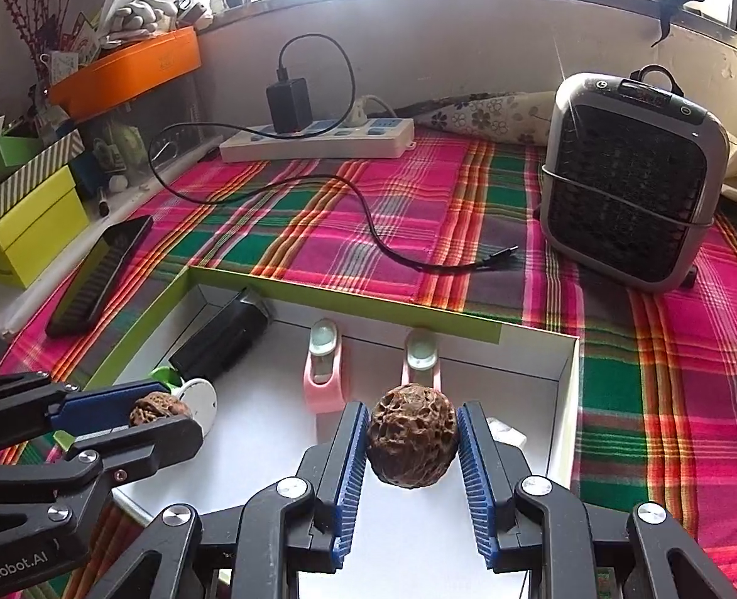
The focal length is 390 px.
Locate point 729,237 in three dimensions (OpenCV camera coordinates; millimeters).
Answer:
(354, -68, 254)

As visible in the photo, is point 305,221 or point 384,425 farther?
point 305,221

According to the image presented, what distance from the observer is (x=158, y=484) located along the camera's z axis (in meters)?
0.166

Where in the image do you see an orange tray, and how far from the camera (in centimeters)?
(129, 70), 38.7 centimeters

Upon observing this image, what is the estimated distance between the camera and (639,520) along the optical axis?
0.177 feet

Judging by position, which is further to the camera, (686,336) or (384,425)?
(686,336)

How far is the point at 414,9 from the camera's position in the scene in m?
0.394

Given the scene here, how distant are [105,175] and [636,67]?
2.605ft

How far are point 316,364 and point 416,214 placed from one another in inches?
6.87

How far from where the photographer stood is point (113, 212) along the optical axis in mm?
454

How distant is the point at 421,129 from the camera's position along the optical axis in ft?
1.550

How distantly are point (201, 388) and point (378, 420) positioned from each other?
0.115 meters

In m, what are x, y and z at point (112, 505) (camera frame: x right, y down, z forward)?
(-0.147, 0.111, 0.158)

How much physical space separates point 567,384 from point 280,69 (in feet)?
1.532

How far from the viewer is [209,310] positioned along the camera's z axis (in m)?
0.257

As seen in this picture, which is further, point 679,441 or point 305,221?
point 305,221

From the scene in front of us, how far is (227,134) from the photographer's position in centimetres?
59.9

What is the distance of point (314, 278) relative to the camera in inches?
10.55
